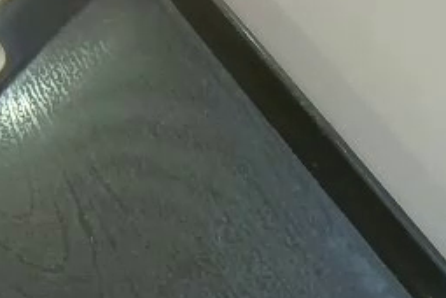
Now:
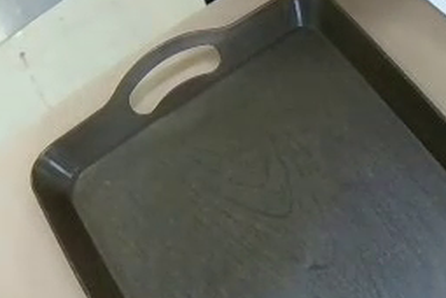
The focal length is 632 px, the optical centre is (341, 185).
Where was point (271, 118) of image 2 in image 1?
[71, 145]
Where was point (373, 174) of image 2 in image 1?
[225, 243]
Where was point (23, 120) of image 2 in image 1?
hidden
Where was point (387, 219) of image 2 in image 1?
out of view
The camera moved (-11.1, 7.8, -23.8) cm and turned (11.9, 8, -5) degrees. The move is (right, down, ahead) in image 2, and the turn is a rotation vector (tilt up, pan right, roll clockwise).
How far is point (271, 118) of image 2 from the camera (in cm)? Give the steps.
Match in image 1: (71, 145)
Lens distortion: too large to triangulate
Depth ~ 49.7 cm
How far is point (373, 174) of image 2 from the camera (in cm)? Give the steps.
Match in image 1: (225, 243)
Lens distortion: small
With the camera's turn undone = (225, 243) rotated by (-11.9, -8, 5) degrees = (113, 369)
Parallax in x = 113 - 373 = -260 px
Pixels from centre = 113 - 341 = -228 px
Depth = (focal length * move right - pixels from centre * move ahead) / parallax = (632 * (-11.1) - (-228) * (-23.8)) / (-260) = (-7015.2 - 5426.4) / (-260) = -12441.6 / (-260) = 47.9 cm
